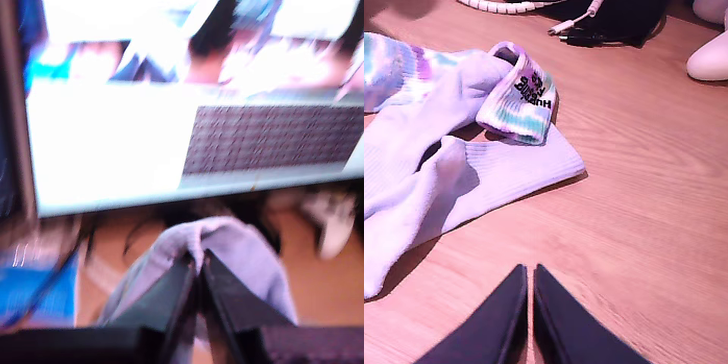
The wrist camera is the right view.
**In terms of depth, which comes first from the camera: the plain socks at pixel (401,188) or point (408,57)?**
plain socks at pixel (401,188)

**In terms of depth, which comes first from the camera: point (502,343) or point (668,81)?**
point (502,343)

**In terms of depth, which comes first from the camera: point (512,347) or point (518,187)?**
point (512,347)

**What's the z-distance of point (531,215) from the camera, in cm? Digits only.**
38

